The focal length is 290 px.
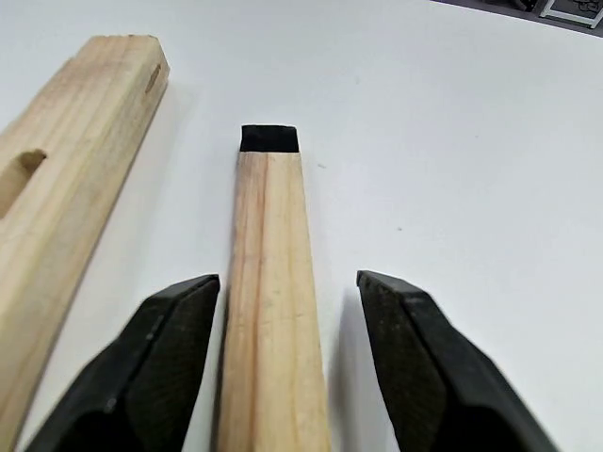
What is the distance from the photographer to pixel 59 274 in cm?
9.3

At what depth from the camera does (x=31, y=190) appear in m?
0.10

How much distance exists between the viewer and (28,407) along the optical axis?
0.08m

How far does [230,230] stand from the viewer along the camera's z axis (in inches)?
4.84

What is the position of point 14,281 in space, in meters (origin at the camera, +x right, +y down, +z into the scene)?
(-0.079, 0.010, 0.078)

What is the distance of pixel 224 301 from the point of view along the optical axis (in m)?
0.11

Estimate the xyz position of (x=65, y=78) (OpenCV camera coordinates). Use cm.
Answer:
(-11.1, -7.9, 13.4)

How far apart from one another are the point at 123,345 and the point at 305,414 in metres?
0.05

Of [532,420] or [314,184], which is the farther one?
[314,184]

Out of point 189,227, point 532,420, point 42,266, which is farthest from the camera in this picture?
point 189,227

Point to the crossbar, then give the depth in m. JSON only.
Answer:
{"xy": [268, 217], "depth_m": 0.109}

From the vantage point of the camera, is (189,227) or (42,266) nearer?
(42,266)

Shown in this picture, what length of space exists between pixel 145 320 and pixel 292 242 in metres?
0.05

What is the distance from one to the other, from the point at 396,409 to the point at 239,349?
0.146 feet

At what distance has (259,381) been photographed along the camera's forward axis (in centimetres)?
7.8

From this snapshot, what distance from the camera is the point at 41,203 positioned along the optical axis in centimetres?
9.3

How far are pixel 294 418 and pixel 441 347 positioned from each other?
41 millimetres

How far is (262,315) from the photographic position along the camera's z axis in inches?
3.47
